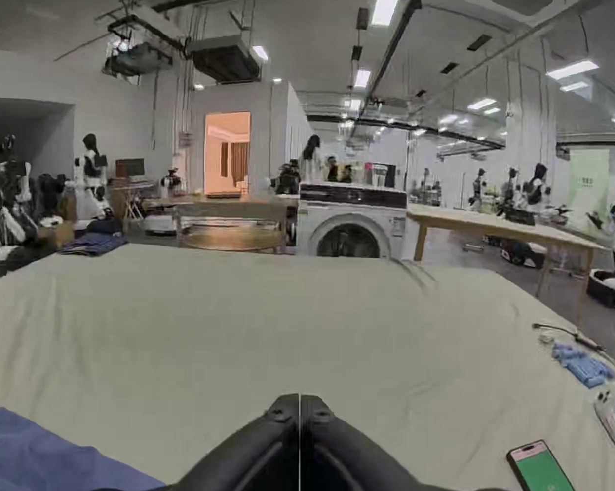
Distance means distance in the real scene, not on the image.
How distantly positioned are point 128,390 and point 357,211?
1.318 meters

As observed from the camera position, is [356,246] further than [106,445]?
Yes

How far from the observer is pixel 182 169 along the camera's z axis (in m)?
6.052

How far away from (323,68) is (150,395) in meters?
8.811

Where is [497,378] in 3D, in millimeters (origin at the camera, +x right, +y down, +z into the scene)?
(358, 237, 406)

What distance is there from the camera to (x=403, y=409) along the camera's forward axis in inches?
13.77

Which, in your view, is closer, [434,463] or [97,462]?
[97,462]

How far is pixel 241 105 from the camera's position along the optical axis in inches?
234.59

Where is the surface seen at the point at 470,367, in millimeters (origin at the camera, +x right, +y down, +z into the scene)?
(313, 224, 442)

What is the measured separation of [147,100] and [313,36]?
15.730ft

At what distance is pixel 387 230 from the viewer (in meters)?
1.489

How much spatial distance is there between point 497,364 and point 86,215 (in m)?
4.528

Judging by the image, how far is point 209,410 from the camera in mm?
327

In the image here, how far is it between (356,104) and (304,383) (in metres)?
8.641

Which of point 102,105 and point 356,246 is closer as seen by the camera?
point 356,246

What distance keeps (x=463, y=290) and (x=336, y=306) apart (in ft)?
1.545

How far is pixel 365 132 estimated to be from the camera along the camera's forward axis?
779.0 centimetres

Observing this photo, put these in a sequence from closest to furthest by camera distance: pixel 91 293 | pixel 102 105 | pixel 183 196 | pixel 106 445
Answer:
pixel 106 445, pixel 91 293, pixel 183 196, pixel 102 105

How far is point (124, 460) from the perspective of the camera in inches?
8.48

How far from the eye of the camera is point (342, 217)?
1485 millimetres

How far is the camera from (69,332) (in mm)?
436

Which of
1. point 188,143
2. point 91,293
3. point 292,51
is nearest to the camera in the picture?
point 91,293

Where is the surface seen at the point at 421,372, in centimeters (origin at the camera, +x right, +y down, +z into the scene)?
(20.4, 22.0, 43.4)
